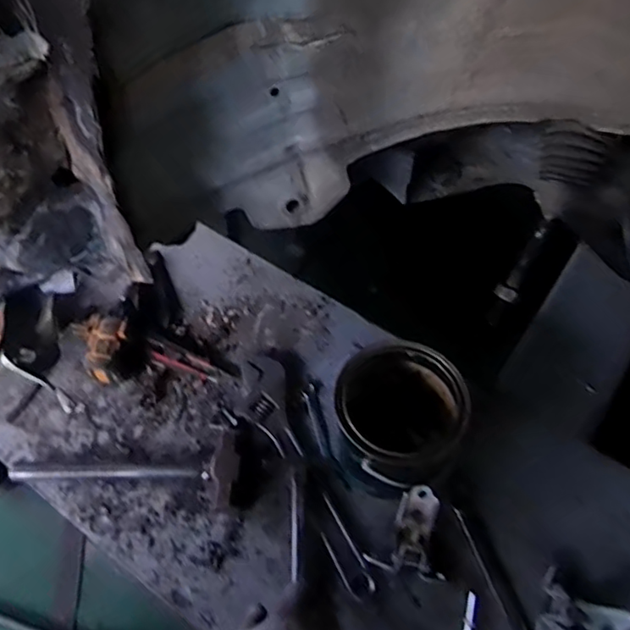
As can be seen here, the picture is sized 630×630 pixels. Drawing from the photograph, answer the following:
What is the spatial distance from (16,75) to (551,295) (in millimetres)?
899

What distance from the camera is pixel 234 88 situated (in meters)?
0.496

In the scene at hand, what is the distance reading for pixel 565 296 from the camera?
101.7cm

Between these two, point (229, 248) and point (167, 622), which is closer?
point (229, 248)

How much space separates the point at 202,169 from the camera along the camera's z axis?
1.806ft

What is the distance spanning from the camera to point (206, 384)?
0.875 m

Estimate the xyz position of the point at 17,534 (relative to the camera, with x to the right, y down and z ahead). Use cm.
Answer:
(-65.9, 48.6, 126.7)

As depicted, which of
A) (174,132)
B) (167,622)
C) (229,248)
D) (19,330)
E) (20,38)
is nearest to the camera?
(20,38)

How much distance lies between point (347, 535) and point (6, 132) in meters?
0.599

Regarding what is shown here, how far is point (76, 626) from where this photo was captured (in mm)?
1174

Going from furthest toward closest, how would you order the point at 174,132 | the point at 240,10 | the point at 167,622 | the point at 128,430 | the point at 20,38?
the point at 167,622 > the point at 128,430 > the point at 174,132 > the point at 240,10 > the point at 20,38

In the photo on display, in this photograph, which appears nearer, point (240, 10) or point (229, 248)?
point (240, 10)

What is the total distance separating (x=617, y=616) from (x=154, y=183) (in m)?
0.731

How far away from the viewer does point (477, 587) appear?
0.749 meters

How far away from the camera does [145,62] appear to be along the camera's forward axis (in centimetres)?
41.5

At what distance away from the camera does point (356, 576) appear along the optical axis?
2.401ft

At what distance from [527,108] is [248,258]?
0.600 meters

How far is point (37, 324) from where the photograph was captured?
23.86 inches

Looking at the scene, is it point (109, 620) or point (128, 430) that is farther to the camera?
point (109, 620)

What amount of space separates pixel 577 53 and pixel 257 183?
0.285 m

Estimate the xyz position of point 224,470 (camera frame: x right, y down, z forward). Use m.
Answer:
(-0.120, 0.206, 0.773)

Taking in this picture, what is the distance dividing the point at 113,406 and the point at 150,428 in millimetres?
68

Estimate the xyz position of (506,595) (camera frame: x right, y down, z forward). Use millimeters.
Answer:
(238, 350, 744)
